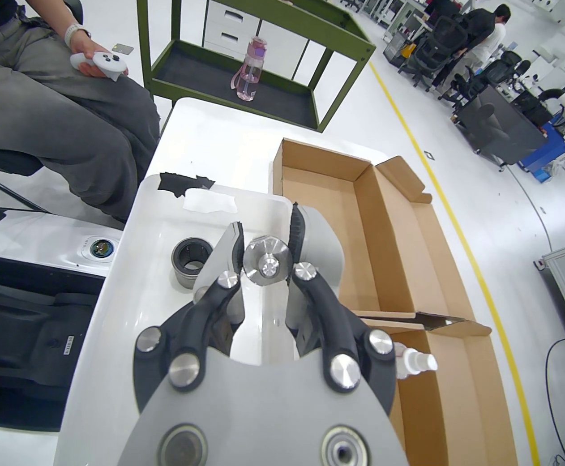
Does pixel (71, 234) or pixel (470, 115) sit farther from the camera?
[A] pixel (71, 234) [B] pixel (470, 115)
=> B
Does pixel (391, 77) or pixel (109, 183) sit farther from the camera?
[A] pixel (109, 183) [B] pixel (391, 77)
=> B
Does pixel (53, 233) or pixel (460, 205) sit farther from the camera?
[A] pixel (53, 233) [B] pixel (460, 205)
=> B
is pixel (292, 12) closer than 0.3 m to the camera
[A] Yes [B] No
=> B
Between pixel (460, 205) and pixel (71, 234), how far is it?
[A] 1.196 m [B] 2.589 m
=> B
